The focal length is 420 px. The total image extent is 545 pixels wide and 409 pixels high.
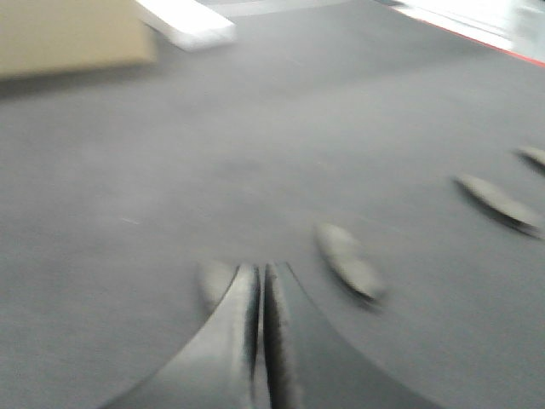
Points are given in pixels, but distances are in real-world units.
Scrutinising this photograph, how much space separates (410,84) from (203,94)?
1.317ft

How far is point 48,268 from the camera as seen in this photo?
1.458 feet

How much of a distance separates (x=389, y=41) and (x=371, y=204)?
26.43 inches

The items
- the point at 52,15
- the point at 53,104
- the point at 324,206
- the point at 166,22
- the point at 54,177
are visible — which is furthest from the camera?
the point at 166,22

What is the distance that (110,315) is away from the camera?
396 millimetres

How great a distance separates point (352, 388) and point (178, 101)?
0.755 metres

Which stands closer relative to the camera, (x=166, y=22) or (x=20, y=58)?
(x=20, y=58)

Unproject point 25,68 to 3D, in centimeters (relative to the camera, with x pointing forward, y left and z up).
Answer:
(86.7, 48.0, 24.2)

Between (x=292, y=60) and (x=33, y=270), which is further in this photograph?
(x=292, y=60)

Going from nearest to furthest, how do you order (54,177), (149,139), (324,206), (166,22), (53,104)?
(324,206) < (54,177) < (149,139) < (53,104) < (166,22)

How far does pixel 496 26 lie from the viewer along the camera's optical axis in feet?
3.300

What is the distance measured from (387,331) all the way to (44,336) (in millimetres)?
307

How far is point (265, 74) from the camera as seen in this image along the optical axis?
879 mm

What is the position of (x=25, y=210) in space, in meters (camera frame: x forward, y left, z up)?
(0.524, 0.290, -0.030)

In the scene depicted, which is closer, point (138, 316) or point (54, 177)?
point (138, 316)

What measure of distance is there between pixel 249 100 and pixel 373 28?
1.769ft

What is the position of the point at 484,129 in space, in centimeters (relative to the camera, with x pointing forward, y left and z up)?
(66.9, -35.4, 9.0)

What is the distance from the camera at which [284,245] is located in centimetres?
46.5

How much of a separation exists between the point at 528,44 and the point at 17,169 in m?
1.082

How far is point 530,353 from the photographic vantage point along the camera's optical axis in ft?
1.178

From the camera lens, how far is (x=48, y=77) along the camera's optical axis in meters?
0.880

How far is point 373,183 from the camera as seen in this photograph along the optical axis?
55.7 cm

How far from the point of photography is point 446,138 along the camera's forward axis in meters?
0.650
